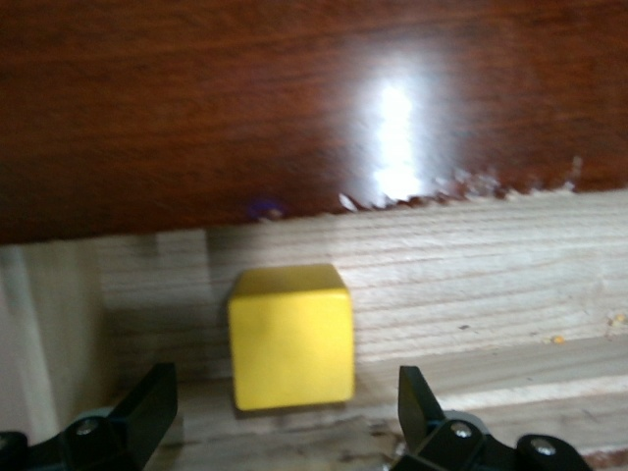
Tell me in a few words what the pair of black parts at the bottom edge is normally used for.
Grasping and holding objects

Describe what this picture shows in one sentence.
A yellow block sits in a pale wooden compartment below a glossy reddish-brown wooden surface with a chipped edge, with two black gripper fingers at the bottom.

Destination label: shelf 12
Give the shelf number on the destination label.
Shelf 12

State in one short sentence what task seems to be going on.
A gripper seems to be reaching for, or placing, a yellow block in a wooden drawer-like compartment.

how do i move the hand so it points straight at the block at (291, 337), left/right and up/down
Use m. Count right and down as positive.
0.000, -0.017

